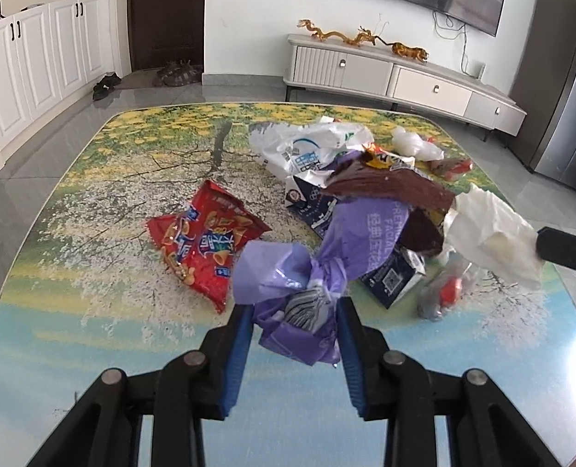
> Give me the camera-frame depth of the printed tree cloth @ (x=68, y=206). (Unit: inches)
Around 9.3in.
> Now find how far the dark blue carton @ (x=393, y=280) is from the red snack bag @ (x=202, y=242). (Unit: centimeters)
Around 13.3cm.
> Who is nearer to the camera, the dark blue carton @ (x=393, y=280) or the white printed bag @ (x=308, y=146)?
The dark blue carton.
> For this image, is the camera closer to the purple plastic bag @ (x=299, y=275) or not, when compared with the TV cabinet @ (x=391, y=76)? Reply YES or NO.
YES.
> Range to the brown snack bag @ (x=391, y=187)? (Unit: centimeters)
Around 13.6cm.
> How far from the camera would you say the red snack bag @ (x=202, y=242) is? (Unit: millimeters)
Around 186mm.
